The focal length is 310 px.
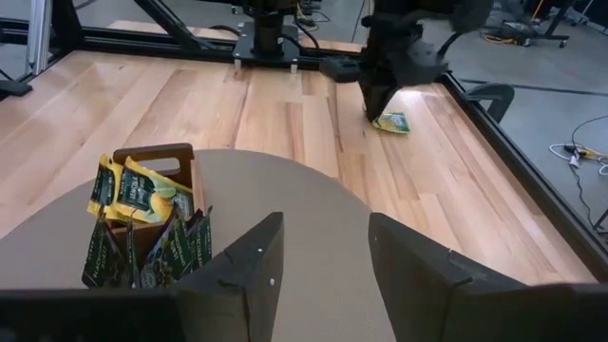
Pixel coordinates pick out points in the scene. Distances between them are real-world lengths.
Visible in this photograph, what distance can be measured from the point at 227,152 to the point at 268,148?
0.054 m

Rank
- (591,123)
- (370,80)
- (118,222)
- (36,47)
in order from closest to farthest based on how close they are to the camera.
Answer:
(118,222), (370,80), (36,47), (591,123)

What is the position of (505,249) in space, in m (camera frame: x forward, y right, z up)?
(0.326, 0.218, -0.082)

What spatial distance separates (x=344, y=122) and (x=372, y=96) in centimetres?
6.1

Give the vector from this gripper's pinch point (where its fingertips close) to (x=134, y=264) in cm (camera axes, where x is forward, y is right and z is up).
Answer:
(9.1, -12.0, -4.2)

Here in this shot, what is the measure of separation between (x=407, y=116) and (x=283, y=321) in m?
0.393

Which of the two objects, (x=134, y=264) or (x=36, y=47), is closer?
(x=134, y=264)

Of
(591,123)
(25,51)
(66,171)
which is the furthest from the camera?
(591,123)

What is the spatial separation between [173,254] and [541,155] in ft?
8.072

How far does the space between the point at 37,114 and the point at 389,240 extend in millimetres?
512

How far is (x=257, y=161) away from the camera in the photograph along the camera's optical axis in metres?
0.384

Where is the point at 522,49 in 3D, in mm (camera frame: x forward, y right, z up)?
(3645, 2649, 1471)

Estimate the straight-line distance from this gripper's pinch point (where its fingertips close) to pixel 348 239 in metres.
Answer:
0.212

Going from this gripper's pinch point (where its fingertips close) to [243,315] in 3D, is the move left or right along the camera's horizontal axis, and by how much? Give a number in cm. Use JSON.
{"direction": "left", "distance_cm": 2.1}

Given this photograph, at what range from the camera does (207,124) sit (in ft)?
1.431

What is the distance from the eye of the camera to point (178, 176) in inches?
12.19

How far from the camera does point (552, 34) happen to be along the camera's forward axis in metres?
3.923

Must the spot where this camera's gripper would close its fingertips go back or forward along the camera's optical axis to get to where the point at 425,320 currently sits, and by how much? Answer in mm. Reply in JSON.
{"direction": "back", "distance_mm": 39}

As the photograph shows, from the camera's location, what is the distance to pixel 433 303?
0.219ft

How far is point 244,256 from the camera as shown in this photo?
0.070 metres

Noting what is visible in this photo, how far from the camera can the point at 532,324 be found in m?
0.042

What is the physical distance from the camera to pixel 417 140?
464 mm

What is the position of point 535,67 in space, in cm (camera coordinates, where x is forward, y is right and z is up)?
(321.6, 246.8, 110.8)

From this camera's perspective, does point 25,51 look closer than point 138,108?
No

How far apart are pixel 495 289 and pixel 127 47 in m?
0.681

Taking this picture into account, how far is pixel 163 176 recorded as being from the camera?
301 mm

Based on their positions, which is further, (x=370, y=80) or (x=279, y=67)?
(x=279, y=67)
